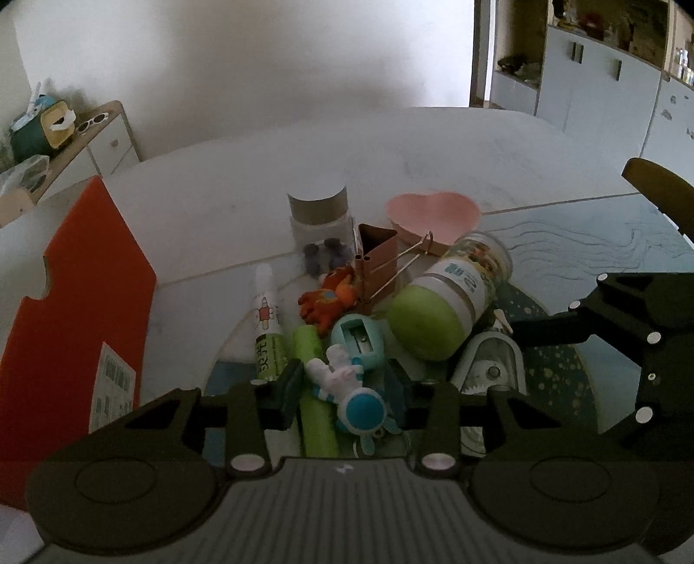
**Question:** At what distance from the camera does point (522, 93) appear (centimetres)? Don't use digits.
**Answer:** one hundred ninety-five centimetres

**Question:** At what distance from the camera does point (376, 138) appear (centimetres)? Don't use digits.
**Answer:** thirty-eight centimetres

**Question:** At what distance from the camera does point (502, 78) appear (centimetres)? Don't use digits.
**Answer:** two hundred eight centimetres

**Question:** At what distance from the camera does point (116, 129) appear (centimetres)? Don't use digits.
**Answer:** seventy-five centimetres

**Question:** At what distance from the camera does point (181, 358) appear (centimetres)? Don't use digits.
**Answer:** twenty centimetres

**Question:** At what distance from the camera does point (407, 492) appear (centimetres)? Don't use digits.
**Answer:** five centimetres

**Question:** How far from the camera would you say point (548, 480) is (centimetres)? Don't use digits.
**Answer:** four centimetres

